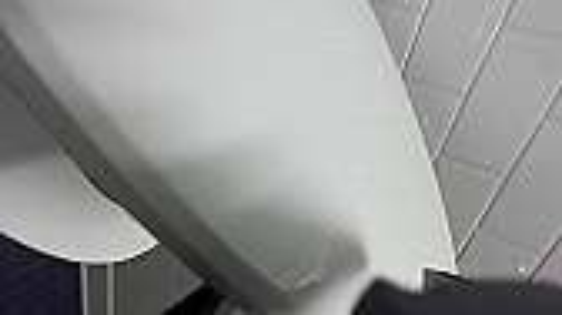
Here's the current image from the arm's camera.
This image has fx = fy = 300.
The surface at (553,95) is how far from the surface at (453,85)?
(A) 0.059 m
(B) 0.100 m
B
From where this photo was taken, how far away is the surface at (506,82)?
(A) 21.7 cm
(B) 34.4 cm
B
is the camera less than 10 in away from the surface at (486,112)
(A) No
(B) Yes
A
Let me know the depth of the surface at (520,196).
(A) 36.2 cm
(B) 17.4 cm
A
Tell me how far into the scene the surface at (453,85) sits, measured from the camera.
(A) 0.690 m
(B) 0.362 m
B
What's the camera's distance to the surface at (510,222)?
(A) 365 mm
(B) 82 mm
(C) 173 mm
A
